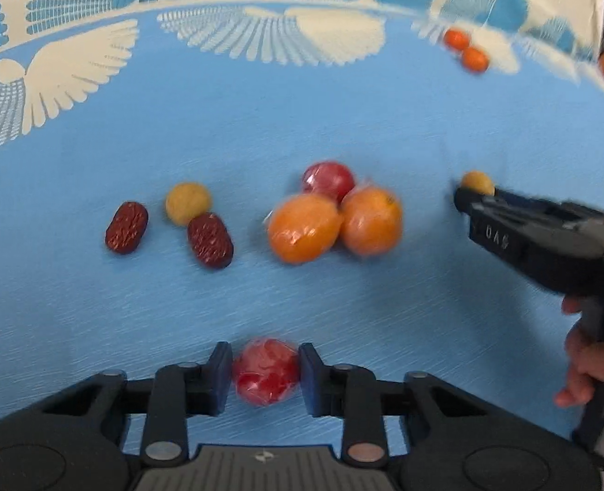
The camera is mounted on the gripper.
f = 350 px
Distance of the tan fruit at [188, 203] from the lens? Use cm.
18.4 centimetres
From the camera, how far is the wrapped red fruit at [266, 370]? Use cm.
13.1 centimetres
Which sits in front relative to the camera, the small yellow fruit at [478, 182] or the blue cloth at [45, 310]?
the blue cloth
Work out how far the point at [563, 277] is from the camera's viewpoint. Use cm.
11.1 centimetres
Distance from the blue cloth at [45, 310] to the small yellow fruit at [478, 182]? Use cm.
29.7 centimetres
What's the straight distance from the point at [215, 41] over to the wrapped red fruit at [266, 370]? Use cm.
31.8 centimetres
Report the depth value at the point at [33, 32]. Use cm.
24.1 centimetres
